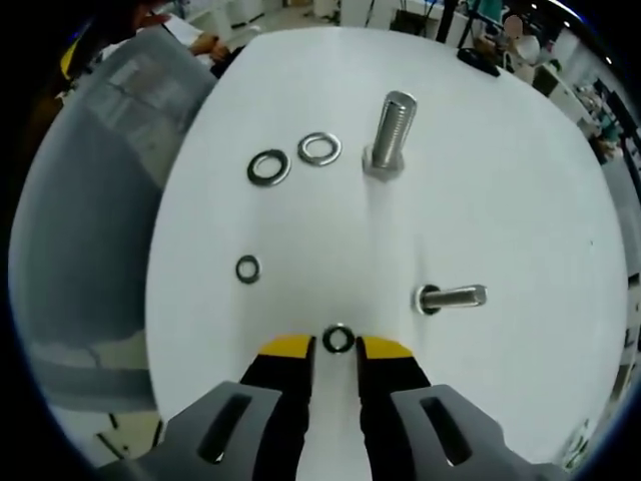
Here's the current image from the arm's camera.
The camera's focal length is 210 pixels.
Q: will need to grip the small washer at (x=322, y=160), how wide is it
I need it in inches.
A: About 1.3 inches
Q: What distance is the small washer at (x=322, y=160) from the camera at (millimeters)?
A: About 155 millimeters
